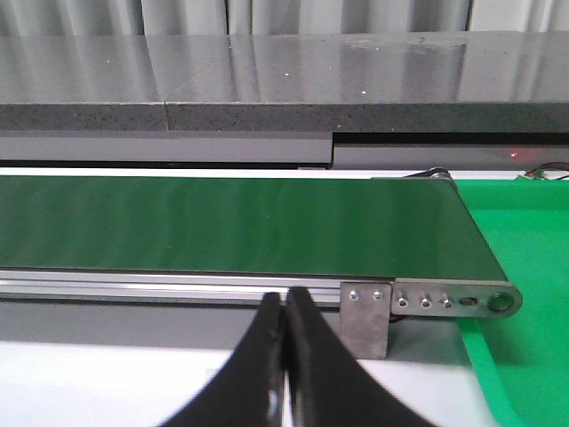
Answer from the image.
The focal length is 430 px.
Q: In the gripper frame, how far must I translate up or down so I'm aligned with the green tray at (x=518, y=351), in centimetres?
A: Down: 13.5 cm.
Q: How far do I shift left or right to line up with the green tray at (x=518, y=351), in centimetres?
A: Right: 16.4 cm.
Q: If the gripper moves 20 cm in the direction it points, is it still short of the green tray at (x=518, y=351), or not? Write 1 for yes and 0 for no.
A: 0
